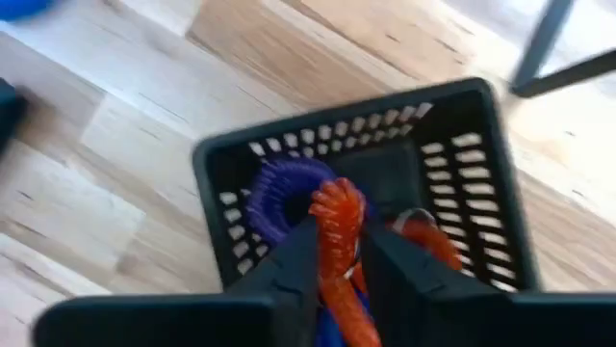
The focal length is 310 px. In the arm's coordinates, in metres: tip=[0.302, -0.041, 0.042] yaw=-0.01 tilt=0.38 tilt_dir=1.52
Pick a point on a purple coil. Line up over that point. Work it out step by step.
Purple coil: at (284, 193)
Going straight down, the gripper lands at: (343, 224)
Gap right in the image ≈ -0.024 m
Gap up in the image ≈ 0.010 m
Image right, in the arm's axes = (cos(yaw), sin(yaw)) = (cos(-0.01), sin(-0.01)) = (1.000, -0.010)
Image up, in the arm's axes = (-sin(yaw), cos(yaw)) = (0.010, 1.000)
Move = gap right × image right + gap up × image up = -0.024 × (1.000, -0.010) + 0.010 × (0.010, 1.000) = (-0.024, 0.010) m
Goal = tip + move = (0.302, -0.041) + (-0.024, 0.010) = (0.278, -0.031) m
Distance to move = √((-0.024)² + 0.010²) = 0.026 m
Lined up before the move (within 0.02 m)? 0.026 ≥ 0.02, so no
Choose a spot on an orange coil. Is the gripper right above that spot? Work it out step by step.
Orange coil: at (430, 241)
Going straight down, the gripper lands at: (343, 224)
Gap right in the image ≈ 0.044 m
Gap up in the image ≈ -0.013 m
Image right, in the arm's axes = (cos(yaw), sin(yaw)) = (cos(-0.01), sin(-0.01)) = (1.000, -0.010)
Image up, in the arm's axes = (-sin(yaw), cos(yaw)) = (0.010, 1.000)
Move = gap right × image right + gap up × image up = 0.044 × (1.000, -0.010) + (-0.013) × (0.010, 1.000) = (0.044, -0.013) m
Goal = tip + move = (0.302, -0.041) + (0.044, -0.013) = (0.346, -0.054) m
Distance to move = √(0.044² + (-0.013)²) = 0.046 m
Lined up (within 0.02 m)? 0.046 ≥ 0.02, so no
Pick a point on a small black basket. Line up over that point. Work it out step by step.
Small black basket: at (346, 120)
Going straight down, the gripper lands at: (343, 224)
Gap right in the image ≈ 0.002 m
Gap up in the image ≈ 0.038 m
Image right, in the arm's axes = (cos(yaw), sin(yaw)) = (cos(-0.01), sin(-0.01)) = (1.000, -0.010)
Image up, in the arm's axes = (-sin(yaw), cos(yaw)) = (0.010, 1.000)
Move = gap right × image right + gap up × image up = 0.002 × (1.000, -0.010) + 0.038 × (0.010, 1.000) = (0.002, 0.038) m
Goal = tip + move = (0.302, -0.041) + (0.002, 0.038) = (0.304, -0.003) m
Distance to move = √(0.002² + 0.038²) = 0.038 m
Lined up before the move (within 0.02 m)? 0.038 ≥ 0.02, so no
